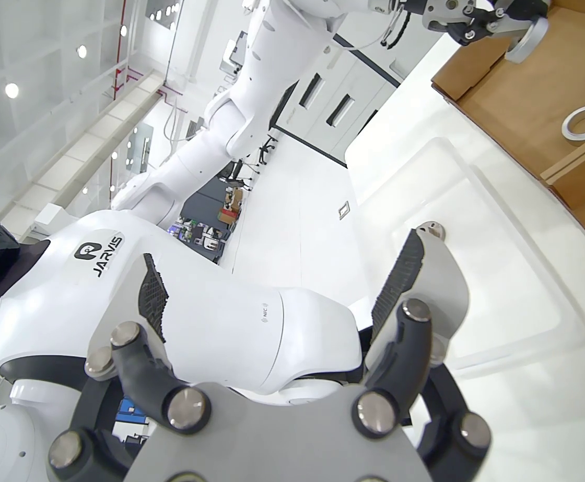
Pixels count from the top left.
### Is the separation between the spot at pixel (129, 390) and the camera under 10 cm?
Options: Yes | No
Yes

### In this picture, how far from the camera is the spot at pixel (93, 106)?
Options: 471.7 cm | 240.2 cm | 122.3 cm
471.7 cm

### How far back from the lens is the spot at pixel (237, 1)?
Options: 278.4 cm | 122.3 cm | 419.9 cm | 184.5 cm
419.9 cm

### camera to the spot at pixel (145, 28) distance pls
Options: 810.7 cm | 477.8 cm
477.8 cm

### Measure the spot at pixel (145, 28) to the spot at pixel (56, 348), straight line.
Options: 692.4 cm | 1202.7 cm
692.4 cm

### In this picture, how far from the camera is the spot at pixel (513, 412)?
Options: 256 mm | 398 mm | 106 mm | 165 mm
256 mm

